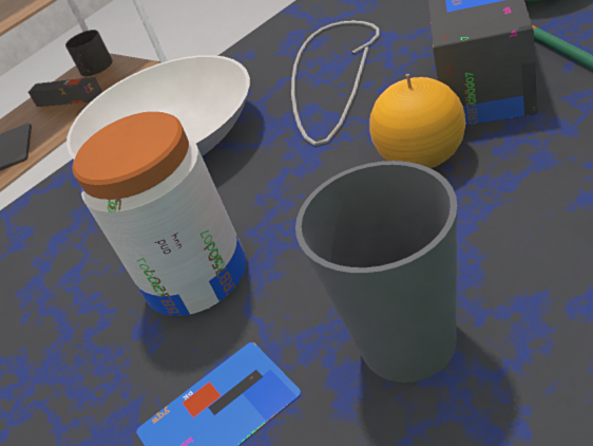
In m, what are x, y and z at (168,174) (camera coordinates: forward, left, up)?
(0.384, 0.073, 0.027)

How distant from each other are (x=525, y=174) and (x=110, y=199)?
0.905ft

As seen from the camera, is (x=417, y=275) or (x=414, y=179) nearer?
(x=417, y=275)

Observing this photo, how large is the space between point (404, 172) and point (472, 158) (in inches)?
6.45

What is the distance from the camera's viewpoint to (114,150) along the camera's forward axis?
39.6 centimetres

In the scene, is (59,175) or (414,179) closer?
(414,179)

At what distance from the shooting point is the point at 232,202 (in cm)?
52.9

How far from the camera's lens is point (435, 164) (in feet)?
1.560

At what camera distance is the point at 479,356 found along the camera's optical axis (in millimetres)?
368

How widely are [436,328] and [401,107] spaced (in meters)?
0.177

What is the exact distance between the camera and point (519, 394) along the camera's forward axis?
1.134ft

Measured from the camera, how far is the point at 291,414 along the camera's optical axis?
0.373m

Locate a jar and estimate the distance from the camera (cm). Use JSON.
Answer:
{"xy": [160, 211], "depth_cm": 38.8}

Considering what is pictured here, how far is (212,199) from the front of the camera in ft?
1.374

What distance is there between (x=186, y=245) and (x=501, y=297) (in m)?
0.189

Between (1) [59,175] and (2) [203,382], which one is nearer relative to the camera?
(2) [203,382]

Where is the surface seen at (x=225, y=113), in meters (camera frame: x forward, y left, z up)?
(0.617, 0.065, 0.100)

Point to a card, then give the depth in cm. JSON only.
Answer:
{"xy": [218, 411], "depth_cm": 38.6}

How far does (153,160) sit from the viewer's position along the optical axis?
14.80 inches
